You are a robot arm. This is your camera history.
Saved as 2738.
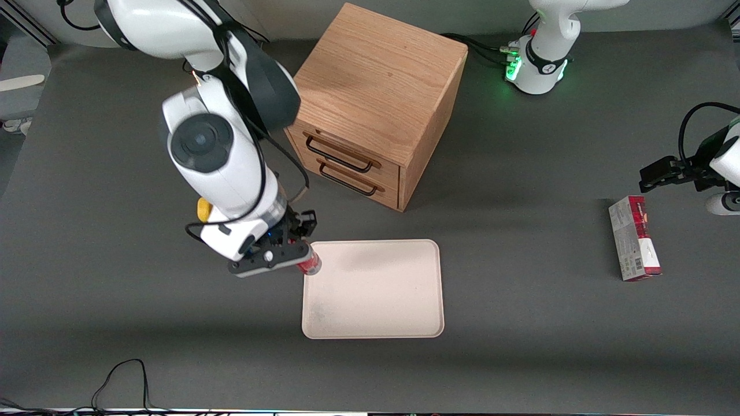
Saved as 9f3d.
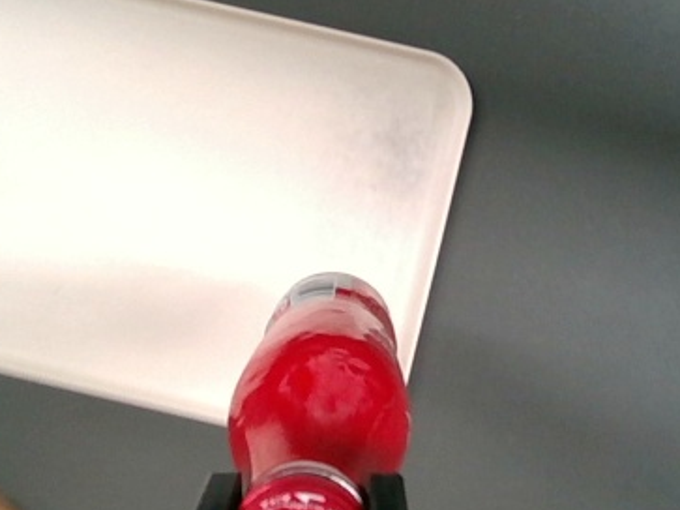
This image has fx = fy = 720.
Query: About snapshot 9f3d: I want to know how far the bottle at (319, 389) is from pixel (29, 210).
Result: 37.4 centimeters or so.
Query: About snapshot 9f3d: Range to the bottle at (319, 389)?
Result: The bottle at (319, 389) sits about 18.0 centimeters away.
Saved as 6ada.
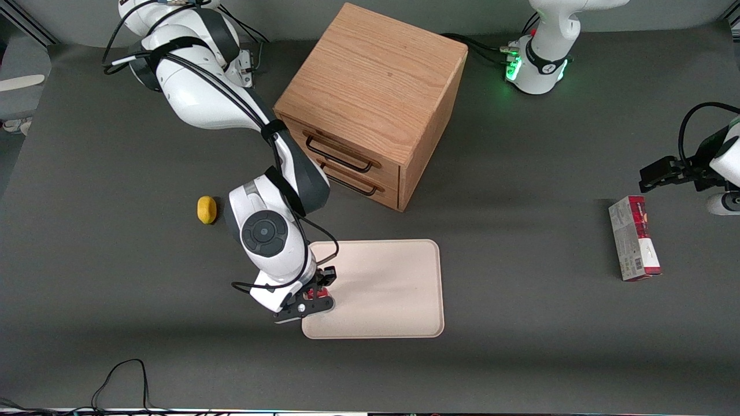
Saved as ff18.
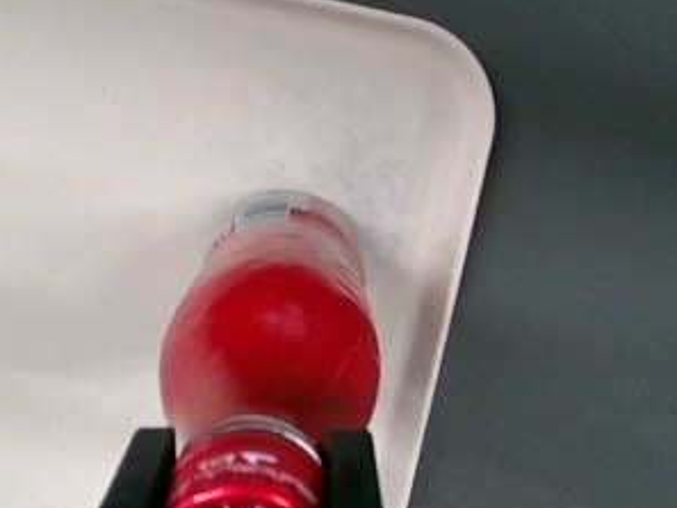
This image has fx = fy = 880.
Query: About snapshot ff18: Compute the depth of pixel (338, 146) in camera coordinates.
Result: Roughly 31.2 centimeters.
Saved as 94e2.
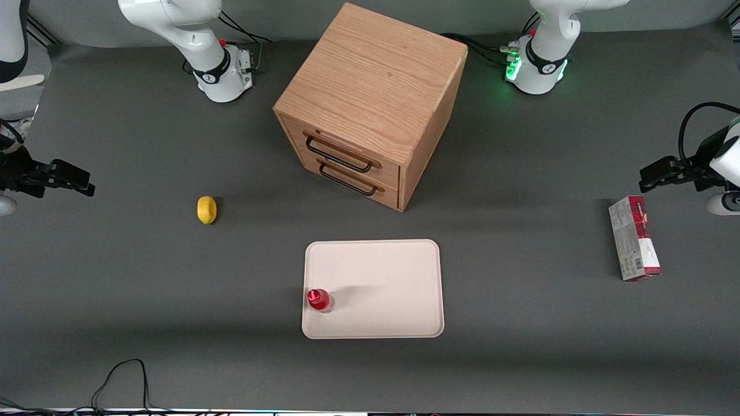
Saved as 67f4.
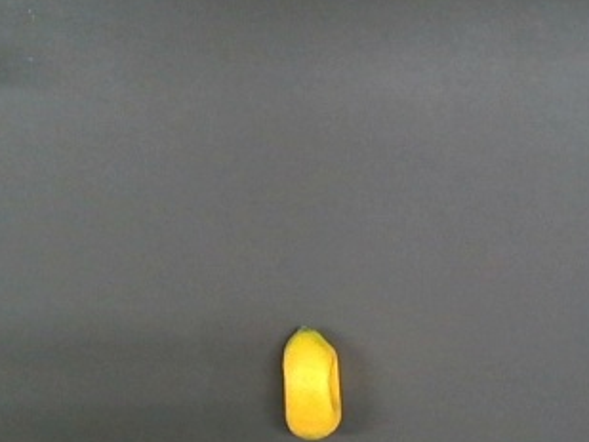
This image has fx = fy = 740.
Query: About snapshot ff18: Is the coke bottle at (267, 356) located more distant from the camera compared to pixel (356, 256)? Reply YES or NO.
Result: NO
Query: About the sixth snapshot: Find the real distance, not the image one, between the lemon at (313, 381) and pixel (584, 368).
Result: About 22.6 centimeters, straight-line.
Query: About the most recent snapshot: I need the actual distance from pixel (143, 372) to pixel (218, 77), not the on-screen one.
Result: It's about 24.5 centimeters.
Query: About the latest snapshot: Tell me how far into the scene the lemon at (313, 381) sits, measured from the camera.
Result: I'd estimate 54.7 centimeters.
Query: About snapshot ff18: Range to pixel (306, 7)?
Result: Somewhere near 30.4 centimeters.
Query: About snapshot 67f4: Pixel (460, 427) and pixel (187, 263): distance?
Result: roughly 26.1 centimeters
